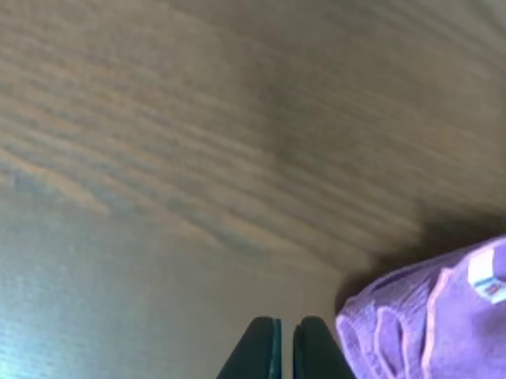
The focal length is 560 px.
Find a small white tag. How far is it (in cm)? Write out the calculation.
Location: (494, 290)
Endpoints: (475, 251), (499, 300)
Apparent size = √((499 − 475)² + (300 − 251)²) = 55 px
Actual size ≈ 3.6 cm
Depth = focal length × actual size ÷ apparent size = 560 × 3.6 ÷ 55 = 36.7 cm
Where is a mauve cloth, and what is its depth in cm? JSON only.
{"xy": [438, 343], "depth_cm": 35.2}
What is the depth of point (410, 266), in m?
0.389
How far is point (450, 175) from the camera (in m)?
0.419
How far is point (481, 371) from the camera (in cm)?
35.9
